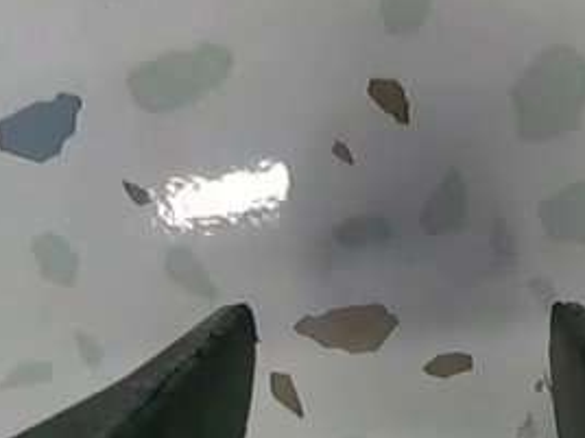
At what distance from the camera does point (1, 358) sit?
0.20 metres

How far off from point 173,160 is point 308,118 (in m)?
0.03

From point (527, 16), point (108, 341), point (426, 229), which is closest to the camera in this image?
point (527, 16)

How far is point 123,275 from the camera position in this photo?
7.26 inches

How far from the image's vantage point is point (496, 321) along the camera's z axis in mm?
172

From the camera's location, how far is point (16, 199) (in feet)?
0.60

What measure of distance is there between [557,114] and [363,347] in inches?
2.53

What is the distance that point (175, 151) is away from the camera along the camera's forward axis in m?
0.17

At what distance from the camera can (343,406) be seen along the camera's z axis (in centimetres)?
18.8

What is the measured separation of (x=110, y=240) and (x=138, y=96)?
0.104ft

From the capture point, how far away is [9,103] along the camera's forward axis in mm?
173

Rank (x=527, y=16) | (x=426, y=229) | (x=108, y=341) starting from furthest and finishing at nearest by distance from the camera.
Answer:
(x=108, y=341) → (x=426, y=229) → (x=527, y=16)

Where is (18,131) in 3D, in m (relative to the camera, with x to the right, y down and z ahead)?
(-0.052, -0.017, 0.175)

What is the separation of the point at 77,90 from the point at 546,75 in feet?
0.29

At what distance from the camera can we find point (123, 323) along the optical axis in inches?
7.45

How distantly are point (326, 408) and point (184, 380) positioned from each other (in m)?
0.08

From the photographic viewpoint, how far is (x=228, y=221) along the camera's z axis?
0.572ft

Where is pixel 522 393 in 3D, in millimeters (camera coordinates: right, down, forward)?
(49, 37, 178)

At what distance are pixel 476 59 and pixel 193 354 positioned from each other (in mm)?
73

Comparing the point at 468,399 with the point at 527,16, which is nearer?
the point at 527,16

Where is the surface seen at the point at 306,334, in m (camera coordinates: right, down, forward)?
(0.004, 0.024, 0.182)
